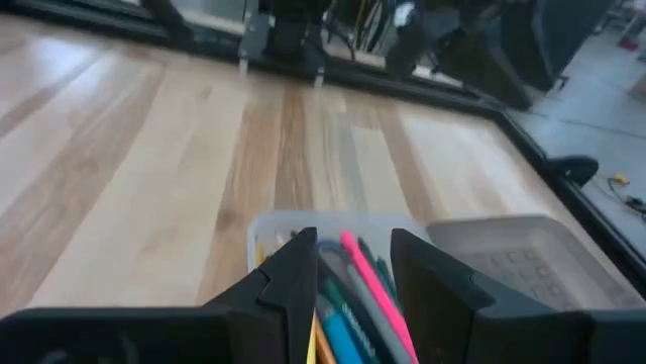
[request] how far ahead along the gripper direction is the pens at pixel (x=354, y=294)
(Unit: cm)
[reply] 7.7cm.
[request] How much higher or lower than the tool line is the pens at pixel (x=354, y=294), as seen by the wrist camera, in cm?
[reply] 8.4cm down.
